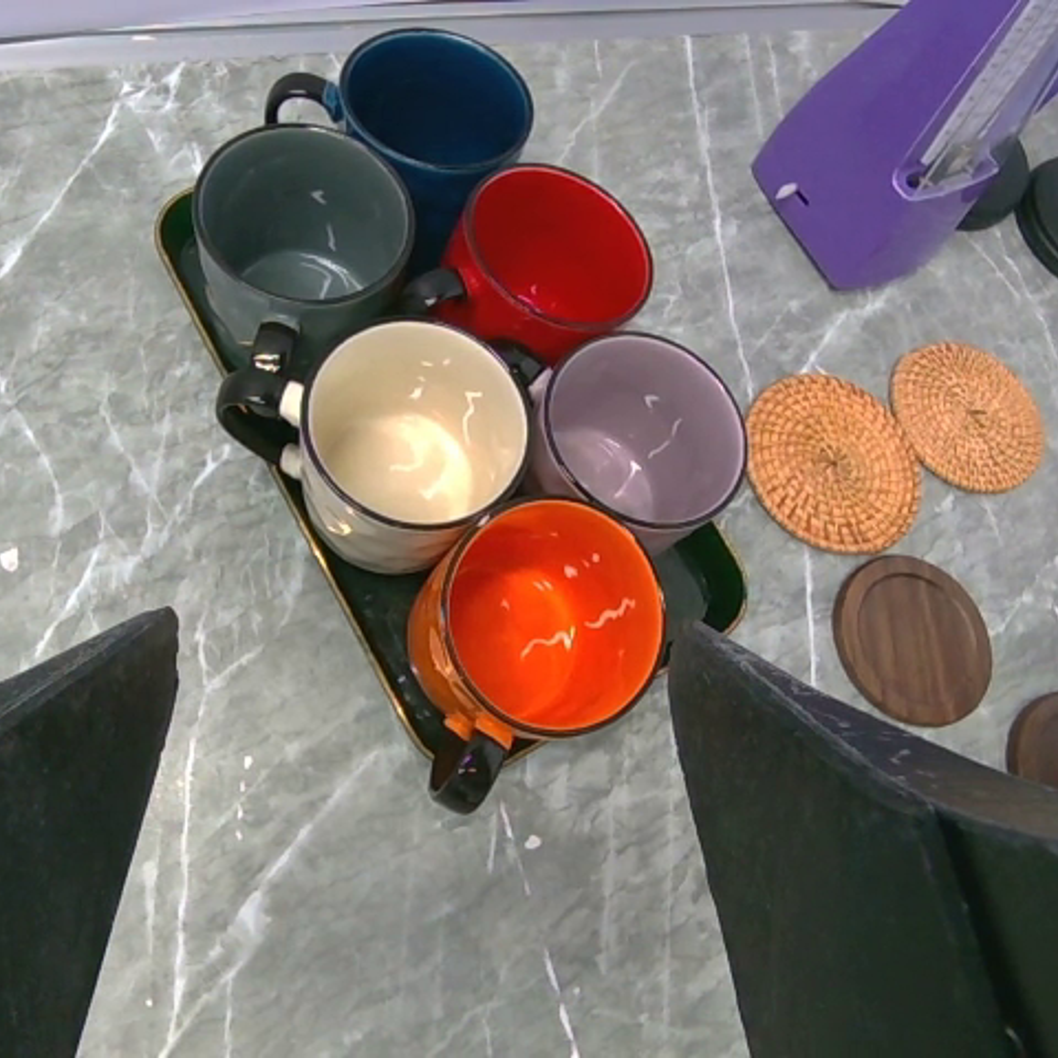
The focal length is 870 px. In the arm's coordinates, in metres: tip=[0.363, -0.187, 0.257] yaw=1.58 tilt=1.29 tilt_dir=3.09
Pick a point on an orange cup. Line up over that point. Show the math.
Orange cup: at (538, 618)
Going straight down, the gripper lands at: (317, 789)
Offset right in the picture ≈ 0.093 m
Offset up in the picture ≈ 0.076 m
Picture right, in the arm's axes = (cos(yaw), sin(yaw)) = (cos(1.58), sin(1.58)) = (-0.009, 1.000)
Picture up, in the arm's axes = (-sin(yaw), cos(yaw)) = (-1.000, -0.009)
Move = offset right · picture right + offset up · picture up = 0.093 · (-0.009, 1.000) + 0.076 · (-1.000, -0.009) = (-0.077, 0.092) m
New position = tip + move = (0.363, -0.187) + (-0.077, 0.092) = (0.286, -0.095) m
Length of the move = √((-0.077)² + 0.092²) = 0.120 m
Lined up already (within 0.02 m)? 0.120 ≥ 0.02, so no
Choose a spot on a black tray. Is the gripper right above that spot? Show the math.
Black tray: at (702, 571)
Going straight down, the gripper lands at: (317, 789)
Offset right in the picture ≈ 0.181 m
Offset up in the picture ≈ 0.110 m
Picture right, in the arm's axes = (cos(yaw), sin(yaw)) = (cos(1.58), sin(1.58)) = (-0.009, 1.000)
Picture up, in the arm's axes = (-sin(yaw), cos(yaw)) = (-1.000, -0.009)
Move = offset right · picture right + offset up · picture up = 0.181 · (-0.009, 1.000) + 0.110 · (-1.000, -0.009) = (-0.112, 0.180) m
New position = tip + move = (0.363, -0.187) + (-0.112, 0.180) = (0.251, -0.007) m
Length of the move = √((-0.112)² + 0.180²) = 0.212 m
Lined up (within 0.02 m)? 0.212 ≥ 0.02, so no
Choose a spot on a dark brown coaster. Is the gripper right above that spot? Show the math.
Dark brown coaster: at (911, 633)
Going straight down, the gripper lands at: (317, 789)
Offset right in the picture ≈ 0.296 m
Offset up in the picture ≈ 0.086 m
Picture right, in the arm's axes = (cos(yaw), sin(yaw)) = (cos(1.58), sin(1.58)) = (-0.009, 1.000)
Picture up, in the arm's axes = (-sin(yaw), cos(yaw)) = (-1.000, -0.009)
Move = offset right · picture right + offset up · picture up = 0.296 · (-0.009, 1.000) + 0.086 · (-1.000, -0.009) = (-0.089, 0.295) m
New position = tip + move = (0.363, -0.187) + (-0.089, 0.295) = (0.274, 0.108) m
Length of the move = √((-0.089)² + 0.295²) = 0.308 m
Lined up (within 0.02 m)? 0.308 ≥ 0.02, so no
